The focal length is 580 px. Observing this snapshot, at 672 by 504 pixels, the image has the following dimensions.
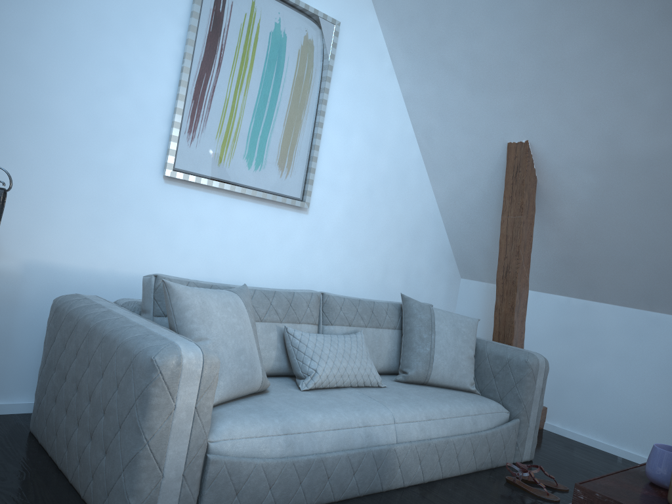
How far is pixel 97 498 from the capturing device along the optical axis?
187cm

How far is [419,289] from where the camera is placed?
4.48 metres

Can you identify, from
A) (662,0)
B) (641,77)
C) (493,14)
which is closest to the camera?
(662,0)

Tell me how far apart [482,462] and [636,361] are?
146cm

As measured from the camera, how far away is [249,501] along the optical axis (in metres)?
2.01

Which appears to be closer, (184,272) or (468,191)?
(184,272)

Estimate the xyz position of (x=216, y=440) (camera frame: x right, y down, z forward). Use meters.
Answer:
(-0.41, 0.64, 1.98)

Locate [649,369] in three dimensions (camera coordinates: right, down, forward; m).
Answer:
(1.98, 0.74, 3.67)

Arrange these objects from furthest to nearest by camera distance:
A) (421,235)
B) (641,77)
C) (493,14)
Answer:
(421,235) > (493,14) > (641,77)

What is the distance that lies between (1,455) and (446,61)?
3179mm

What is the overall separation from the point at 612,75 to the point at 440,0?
1107 millimetres

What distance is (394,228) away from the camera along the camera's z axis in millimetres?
4225

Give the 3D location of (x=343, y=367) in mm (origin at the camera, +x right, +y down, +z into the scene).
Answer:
(36, 549, 2774)

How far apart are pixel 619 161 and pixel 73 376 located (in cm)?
297

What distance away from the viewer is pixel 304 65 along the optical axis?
3.51 meters

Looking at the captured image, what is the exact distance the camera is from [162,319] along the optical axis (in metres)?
2.43

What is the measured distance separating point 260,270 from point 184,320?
133 cm

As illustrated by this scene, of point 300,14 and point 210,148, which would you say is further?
point 300,14

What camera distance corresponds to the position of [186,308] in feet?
7.19

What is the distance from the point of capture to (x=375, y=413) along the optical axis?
99.9 inches

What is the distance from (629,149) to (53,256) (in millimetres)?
3034

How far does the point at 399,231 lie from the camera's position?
14.0 ft

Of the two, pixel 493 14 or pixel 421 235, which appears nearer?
pixel 493 14
